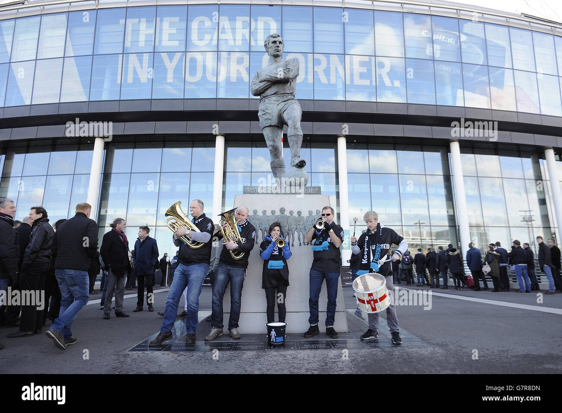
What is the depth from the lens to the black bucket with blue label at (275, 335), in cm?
437.9
